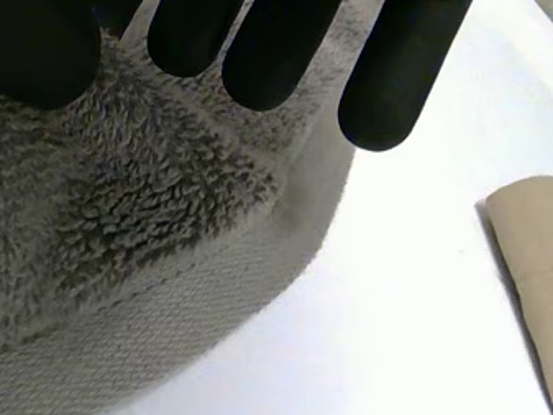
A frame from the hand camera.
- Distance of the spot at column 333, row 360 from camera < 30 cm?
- yes
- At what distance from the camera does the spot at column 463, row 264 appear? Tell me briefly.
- Close to 22.7 cm.
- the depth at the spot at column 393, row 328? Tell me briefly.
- Approximately 18.9 cm.
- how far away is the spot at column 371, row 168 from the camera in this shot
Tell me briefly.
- 22.3 cm or so.
